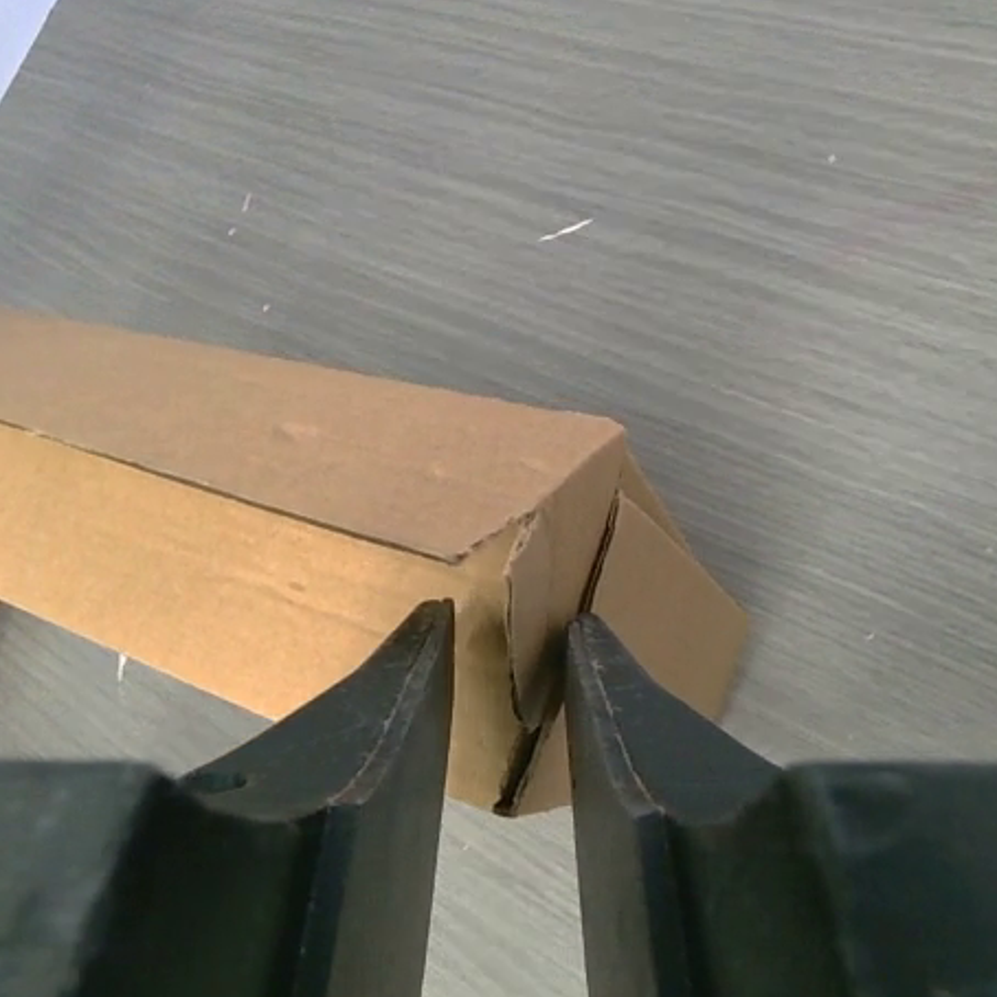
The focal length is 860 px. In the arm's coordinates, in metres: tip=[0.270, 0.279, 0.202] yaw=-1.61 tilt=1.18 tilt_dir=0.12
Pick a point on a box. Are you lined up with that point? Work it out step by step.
Box: pixel (227, 514)
Spot straight below the gripper: (505, 628)
Offset right in the image: about -0.045 m
Offset up in the image: about 0.019 m
Image right, in the arm's axes = (cos(yaw), sin(yaw)) = (cos(-1.61), sin(-1.61)) = (-0.039, -0.999)
Image up, in the arm's axes = (-sin(yaw), cos(yaw)) = (0.999, -0.039)
Move = offset right * image right + offset up * image up = -0.045 * (-0.039, -0.999) + 0.019 * (0.999, -0.039) = (0.021, 0.044) m
New position = tip + move = (0.270, 0.279) + (0.021, 0.044) = (0.291, 0.323) m
Distance to move = sqrt(0.021^2 + 0.044^2) = 0.049 m
Lined up (within 0.02 m)? 0.049 >= 0.02, so no
